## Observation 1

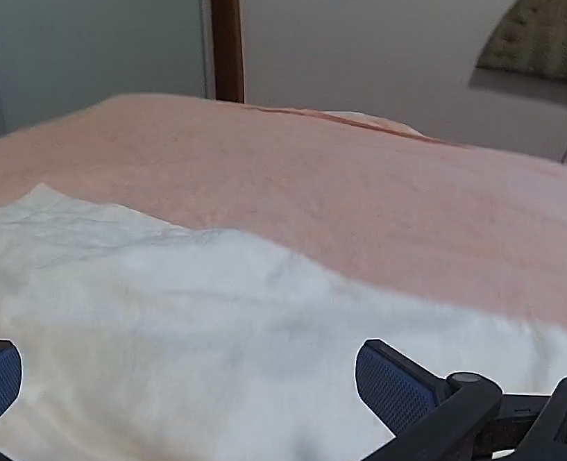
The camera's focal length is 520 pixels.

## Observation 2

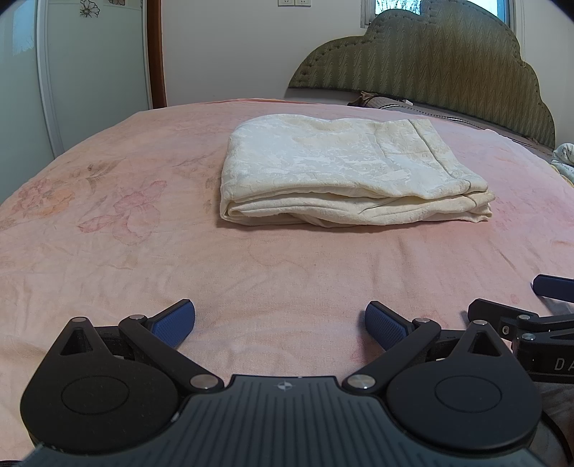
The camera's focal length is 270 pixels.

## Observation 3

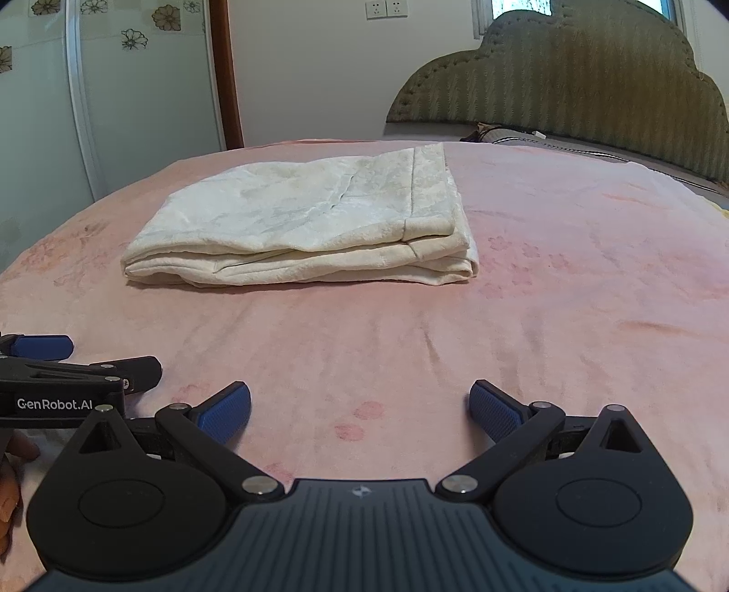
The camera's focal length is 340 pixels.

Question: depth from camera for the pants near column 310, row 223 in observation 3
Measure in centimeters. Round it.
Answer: About 24 centimeters.

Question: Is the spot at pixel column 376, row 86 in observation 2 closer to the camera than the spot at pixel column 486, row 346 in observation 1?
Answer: No.

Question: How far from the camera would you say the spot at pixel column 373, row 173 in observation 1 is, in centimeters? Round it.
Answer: About 51 centimeters.

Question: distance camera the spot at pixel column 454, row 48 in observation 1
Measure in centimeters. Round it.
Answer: About 125 centimeters.

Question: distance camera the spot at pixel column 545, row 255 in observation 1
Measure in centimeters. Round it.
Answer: About 40 centimeters.

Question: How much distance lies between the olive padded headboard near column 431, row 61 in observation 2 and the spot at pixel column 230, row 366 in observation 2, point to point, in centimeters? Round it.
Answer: About 164 centimeters.

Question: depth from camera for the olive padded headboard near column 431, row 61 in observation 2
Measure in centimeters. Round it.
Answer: About 107 centimeters.

